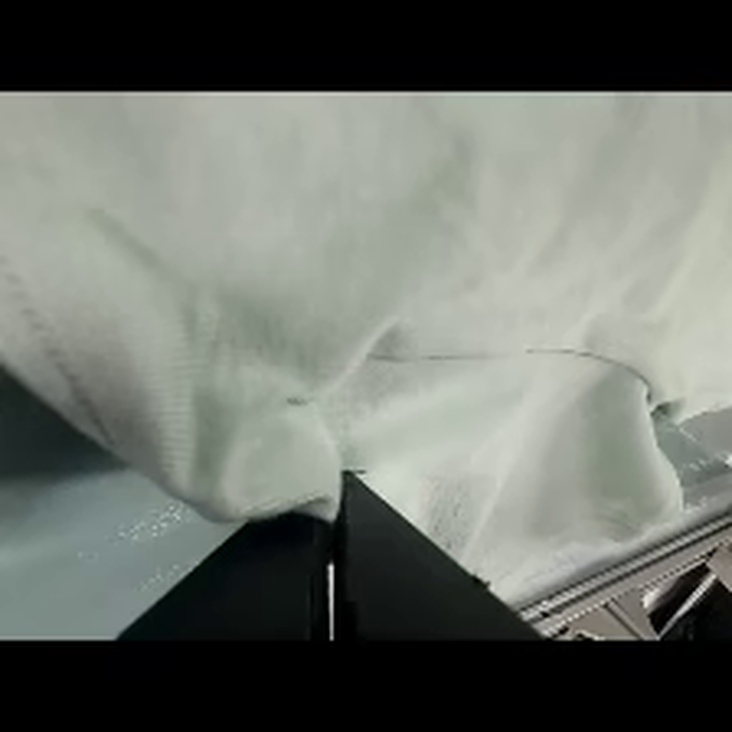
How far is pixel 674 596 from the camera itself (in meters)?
0.556
